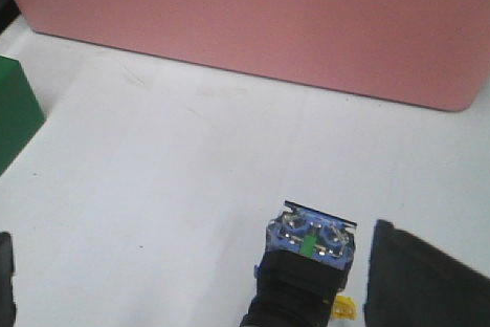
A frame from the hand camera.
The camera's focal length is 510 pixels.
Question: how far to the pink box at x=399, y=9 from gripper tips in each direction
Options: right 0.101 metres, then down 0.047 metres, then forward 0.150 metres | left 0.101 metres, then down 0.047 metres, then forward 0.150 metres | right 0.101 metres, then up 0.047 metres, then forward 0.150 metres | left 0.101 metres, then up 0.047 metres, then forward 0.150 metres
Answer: right 0.101 metres, then up 0.047 metres, then forward 0.150 metres

